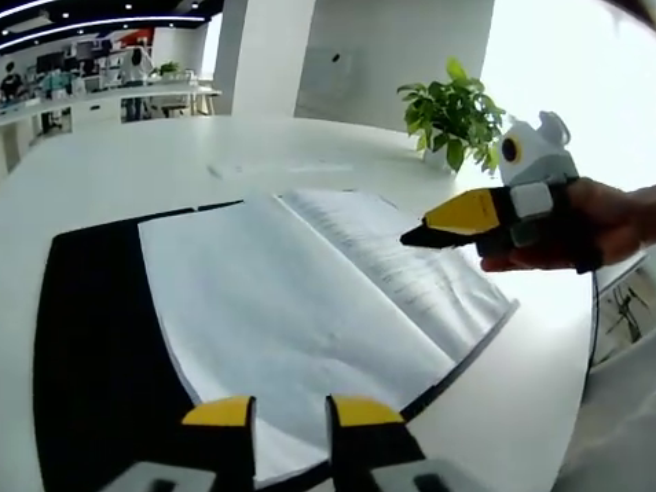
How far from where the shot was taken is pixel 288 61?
2515 millimetres

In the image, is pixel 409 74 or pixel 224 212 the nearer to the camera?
pixel 224 212

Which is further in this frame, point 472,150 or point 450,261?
point 472,150

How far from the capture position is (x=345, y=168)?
0.609 metres

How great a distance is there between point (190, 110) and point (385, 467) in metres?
4.000

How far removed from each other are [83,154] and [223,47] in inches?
105.81

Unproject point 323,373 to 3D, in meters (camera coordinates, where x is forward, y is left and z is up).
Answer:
(0.183, 0.001, -0.086)

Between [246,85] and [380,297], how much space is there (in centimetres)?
280.5

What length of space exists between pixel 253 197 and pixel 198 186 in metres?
0.091

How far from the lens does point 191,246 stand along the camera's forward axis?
266 millimetres

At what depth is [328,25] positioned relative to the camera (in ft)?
9.532

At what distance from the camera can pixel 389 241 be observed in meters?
0.352

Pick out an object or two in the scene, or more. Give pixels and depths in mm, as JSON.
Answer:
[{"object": "blank white page", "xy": [275, 307], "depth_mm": 224}, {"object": "open folder", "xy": [90, 362], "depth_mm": 136}, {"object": "printed page", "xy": [403, 270], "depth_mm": 303}, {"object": "potted plant", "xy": [453, 113], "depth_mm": 751}]

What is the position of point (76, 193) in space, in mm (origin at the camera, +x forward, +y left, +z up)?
(308, 372, 89)

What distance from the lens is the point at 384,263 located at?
1.000 ft

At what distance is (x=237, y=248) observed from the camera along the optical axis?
0.912ft

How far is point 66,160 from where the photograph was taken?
411 millimetres

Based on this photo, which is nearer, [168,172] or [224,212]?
[224,212]
